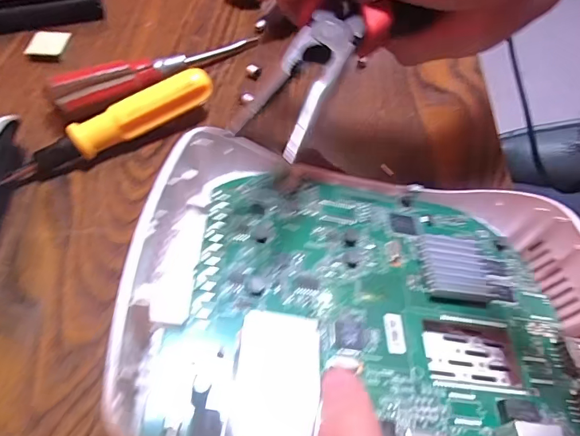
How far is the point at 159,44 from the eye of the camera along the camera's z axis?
0.311 m

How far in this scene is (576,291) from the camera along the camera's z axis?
186 mm

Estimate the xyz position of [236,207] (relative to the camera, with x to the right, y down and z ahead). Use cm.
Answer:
(-2.3, -0.5, 18.2)

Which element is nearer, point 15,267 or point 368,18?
point 368,18

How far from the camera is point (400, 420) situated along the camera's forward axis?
14.3 centimetres

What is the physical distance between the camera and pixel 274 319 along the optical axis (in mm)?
140

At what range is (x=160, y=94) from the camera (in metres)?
0.243

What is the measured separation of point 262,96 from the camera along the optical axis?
0.928 feet

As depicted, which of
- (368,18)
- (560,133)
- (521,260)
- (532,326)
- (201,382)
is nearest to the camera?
(201,382)

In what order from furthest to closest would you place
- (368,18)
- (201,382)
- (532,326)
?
1. (532,326)
2. (368,18)
3. (201,382)

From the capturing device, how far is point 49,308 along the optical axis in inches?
7.53

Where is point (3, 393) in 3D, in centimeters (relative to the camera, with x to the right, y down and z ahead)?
(-11.5, 7.0, 17.1)

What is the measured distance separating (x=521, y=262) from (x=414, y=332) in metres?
0.079

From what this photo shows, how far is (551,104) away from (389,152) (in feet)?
1.151

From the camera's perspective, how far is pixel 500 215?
0.711 ft

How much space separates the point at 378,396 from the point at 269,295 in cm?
5.2

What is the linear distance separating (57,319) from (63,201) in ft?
0.220

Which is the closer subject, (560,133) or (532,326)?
(532,326)

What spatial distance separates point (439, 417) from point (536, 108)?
1.547ft

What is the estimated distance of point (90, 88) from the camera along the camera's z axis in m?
0.246

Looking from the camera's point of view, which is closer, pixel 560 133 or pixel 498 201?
pixel 498 201

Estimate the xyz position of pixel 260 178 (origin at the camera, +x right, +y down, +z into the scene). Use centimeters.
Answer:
(-1.4, -1.8, 19.7)

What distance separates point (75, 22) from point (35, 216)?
0.170 m
